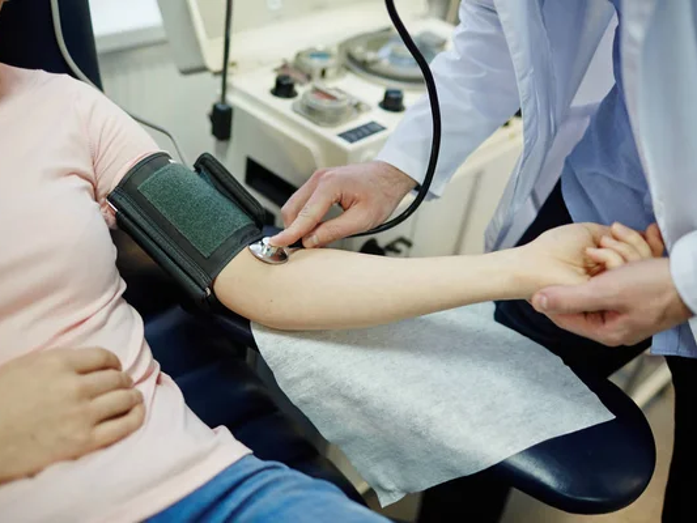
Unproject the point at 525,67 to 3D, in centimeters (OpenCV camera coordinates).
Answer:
(23, -25, 85)

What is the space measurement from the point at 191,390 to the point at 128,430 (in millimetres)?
225

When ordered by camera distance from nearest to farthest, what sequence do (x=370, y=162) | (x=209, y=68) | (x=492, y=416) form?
(x=492, y=416)
(x=370, y=162)
(x=209, y=68)

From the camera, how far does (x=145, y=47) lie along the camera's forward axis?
1.38 meters

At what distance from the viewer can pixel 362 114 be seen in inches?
48.7

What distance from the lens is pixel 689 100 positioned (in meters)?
0.73

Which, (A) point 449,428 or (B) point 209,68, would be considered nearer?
(A) point 449,428

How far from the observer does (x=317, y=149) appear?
45.9 inches

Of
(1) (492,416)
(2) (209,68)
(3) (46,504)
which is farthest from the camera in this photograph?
(2) (209,68)

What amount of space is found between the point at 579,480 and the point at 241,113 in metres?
0.89

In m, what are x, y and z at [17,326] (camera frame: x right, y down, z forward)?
(-0.37, 0.07, 0.74)

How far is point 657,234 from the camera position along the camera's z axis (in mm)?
792

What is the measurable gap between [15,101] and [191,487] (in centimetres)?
50

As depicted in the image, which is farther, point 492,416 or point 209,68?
point 209,68

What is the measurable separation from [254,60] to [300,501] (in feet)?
3.07

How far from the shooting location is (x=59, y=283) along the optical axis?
76 centimetres

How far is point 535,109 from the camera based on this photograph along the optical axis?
2.93 ft

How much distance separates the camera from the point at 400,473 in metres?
0.81

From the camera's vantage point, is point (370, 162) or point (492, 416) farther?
point (370, 162)

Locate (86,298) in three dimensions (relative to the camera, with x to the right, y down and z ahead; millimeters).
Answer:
(-313, 45, 796)

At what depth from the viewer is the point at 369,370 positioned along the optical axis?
0.80 m

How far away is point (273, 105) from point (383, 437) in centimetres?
69

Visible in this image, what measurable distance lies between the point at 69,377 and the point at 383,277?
37 centimetres
